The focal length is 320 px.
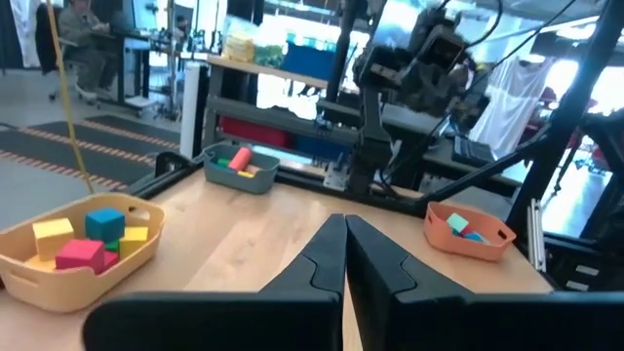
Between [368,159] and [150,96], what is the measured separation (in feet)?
13.985

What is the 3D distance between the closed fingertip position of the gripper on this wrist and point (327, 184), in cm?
63.0

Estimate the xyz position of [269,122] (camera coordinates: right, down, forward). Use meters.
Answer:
(-0.335, -0.420, 2.344)

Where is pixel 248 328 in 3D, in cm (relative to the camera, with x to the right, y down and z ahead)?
(-0.8, 1.7, 3.5)

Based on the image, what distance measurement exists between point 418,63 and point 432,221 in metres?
0.314

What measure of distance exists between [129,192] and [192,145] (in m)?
2.156

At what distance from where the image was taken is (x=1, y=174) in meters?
2.143

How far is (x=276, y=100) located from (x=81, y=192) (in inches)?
62.37

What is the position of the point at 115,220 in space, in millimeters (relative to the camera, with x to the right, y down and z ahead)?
(-234, 49, 368)

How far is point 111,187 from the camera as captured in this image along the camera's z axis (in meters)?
2.257

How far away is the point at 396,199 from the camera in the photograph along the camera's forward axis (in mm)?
740

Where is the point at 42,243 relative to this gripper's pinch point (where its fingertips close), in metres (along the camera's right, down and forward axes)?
(-0.285, 0.046, 0.205)

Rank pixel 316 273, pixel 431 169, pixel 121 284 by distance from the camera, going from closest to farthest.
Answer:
pixel 316 273 → pixel 121 284 → pixel 431 169

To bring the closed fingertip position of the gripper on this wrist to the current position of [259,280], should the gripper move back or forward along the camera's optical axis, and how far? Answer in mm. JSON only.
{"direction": "forward", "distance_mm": 306}

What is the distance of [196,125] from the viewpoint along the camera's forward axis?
2.520 m

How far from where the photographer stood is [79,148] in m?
2.752

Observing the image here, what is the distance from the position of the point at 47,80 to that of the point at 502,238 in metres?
5.602

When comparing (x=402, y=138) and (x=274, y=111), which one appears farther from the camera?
(x=274, y=111)

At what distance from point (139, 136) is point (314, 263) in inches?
149.91

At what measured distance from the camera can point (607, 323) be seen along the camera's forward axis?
0.115 ft

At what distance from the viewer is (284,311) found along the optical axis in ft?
0.114

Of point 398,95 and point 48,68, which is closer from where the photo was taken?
point 398,95

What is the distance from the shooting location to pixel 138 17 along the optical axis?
12.192 feet

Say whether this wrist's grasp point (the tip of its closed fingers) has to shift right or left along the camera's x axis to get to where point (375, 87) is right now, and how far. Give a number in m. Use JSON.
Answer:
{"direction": "right", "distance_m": 0.079}

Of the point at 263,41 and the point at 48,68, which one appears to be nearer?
the point at 263,41

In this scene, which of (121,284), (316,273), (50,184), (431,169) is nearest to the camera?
(316,273)

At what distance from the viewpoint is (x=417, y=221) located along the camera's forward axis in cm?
70.0
